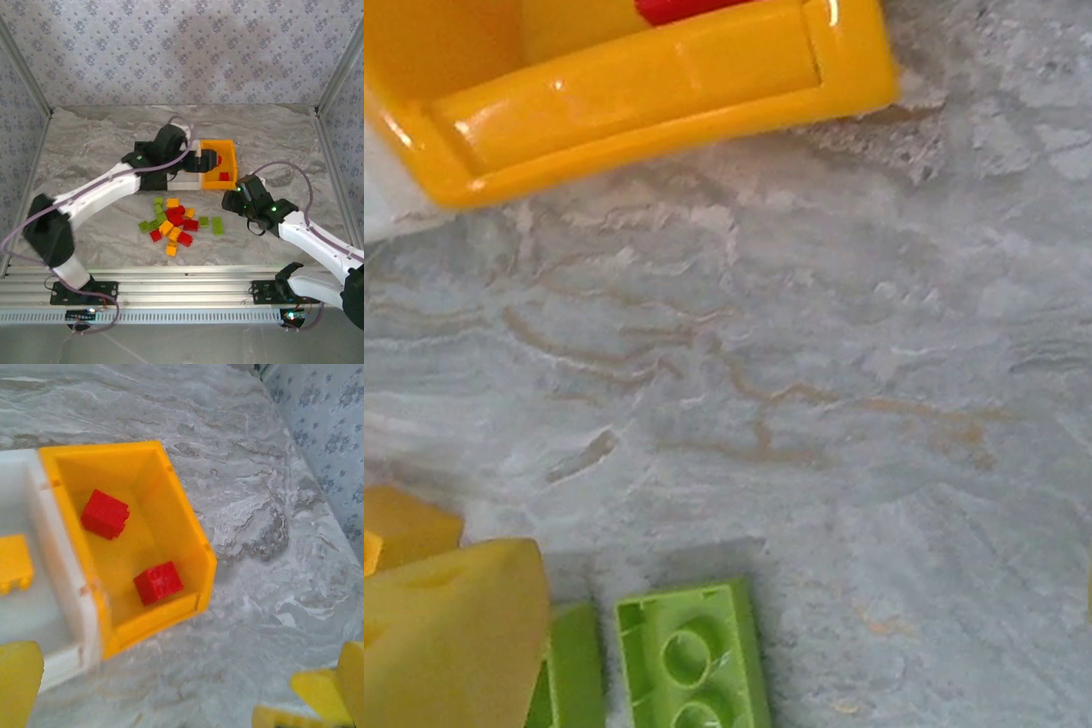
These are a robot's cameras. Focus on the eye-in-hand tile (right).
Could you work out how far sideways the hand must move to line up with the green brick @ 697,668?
Left 1.1 inches.
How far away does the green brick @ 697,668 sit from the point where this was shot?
7.1 inches.
